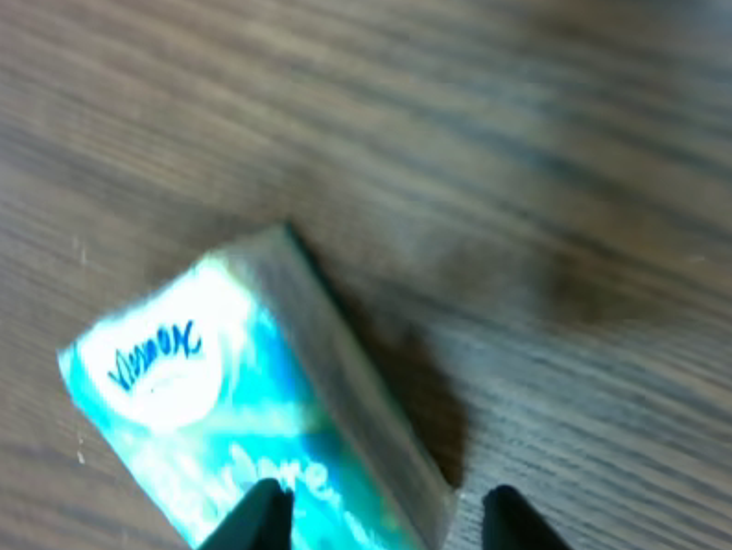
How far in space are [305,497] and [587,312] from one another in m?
0.064

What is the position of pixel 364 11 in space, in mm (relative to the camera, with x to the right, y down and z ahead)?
(0, -47, 108)

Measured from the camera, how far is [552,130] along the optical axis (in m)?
0.103

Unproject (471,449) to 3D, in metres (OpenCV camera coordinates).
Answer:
(0.023, 0.038, 0.129)

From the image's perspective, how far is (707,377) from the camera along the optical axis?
0.349 ft

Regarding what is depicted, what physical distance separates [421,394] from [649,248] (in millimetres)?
55

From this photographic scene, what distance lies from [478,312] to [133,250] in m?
0.081

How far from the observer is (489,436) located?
126mm

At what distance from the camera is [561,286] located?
111 mm

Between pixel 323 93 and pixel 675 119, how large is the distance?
62mm

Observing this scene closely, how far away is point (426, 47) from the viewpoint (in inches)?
4.16

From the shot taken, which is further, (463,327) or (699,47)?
(463,327)

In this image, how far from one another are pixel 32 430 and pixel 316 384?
0.369 feet

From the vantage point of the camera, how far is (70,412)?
169 mm

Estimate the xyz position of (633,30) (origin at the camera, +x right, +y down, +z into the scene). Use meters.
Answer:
(0.043, -0.039, 0.094)

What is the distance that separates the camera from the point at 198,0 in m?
0.118

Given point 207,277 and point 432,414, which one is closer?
point 207,277

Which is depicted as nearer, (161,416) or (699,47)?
(699,47)

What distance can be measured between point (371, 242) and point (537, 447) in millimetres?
55

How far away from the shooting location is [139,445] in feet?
0.411

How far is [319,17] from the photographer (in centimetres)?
11.1
